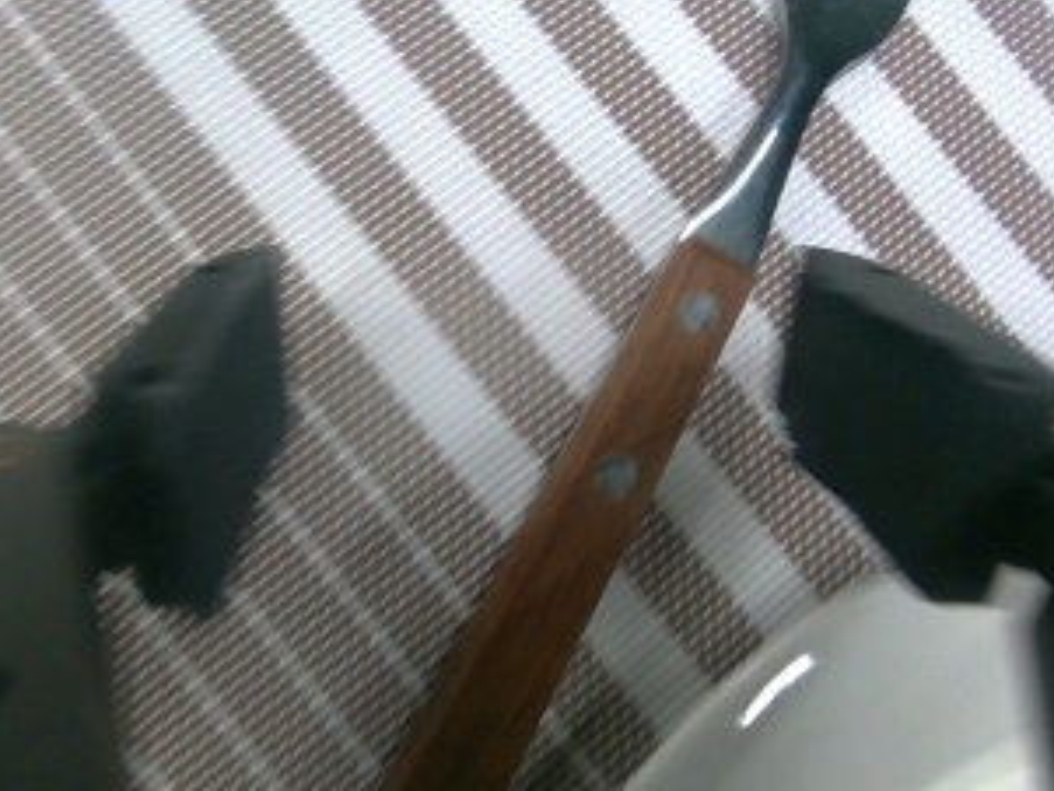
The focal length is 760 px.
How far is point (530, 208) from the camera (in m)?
0.122
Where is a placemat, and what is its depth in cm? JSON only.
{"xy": [47, 124], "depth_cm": 11.5}
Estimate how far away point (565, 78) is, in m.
0.125
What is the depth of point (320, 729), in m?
0.110
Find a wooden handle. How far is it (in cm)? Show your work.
Pixel: (467, 740)
Opposite edges: (533, 508), (623, 556)
Size in the image = √((623 - 533)² + (556 - 508)²) = 102 px
Physical size ≈ 1.4 cm
Depth = focal length · physical size / size in the image = 760 · 1.4 / 102 = 10.4 cm
